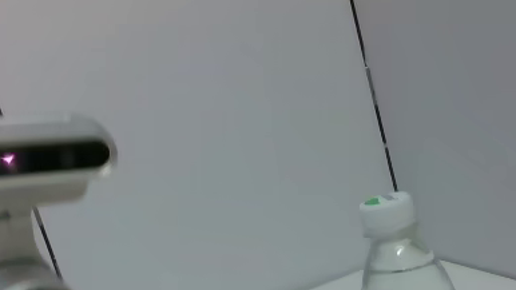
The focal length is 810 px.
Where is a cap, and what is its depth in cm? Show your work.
Location: (387, 213)
Edges: (361, 220), (413, 207)
Size in pixels = √((413 - 361)² + (220 - 207)²) = 54 px
Physical size ≈ 3.1 cm
Distance from the camera = focal length × physical size / size in pixels = 810 × 3.1 / 54 = 46.5 cm
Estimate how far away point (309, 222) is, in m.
0.961
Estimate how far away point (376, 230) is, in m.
0.476
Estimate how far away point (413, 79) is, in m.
0.870
